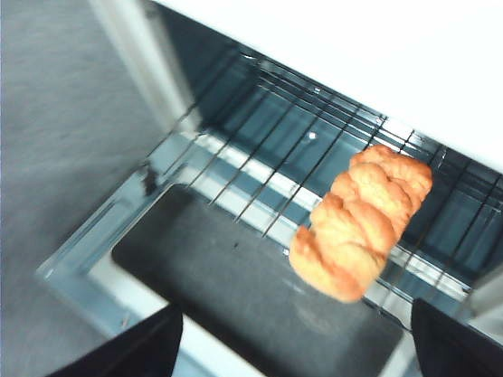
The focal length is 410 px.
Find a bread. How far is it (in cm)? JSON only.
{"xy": [360, 219], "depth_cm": 23.5}
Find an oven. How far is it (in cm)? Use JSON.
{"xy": [278, 357], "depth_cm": 32.5}
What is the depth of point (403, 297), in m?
0.336
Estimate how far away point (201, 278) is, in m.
0.352
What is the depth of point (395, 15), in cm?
16.8
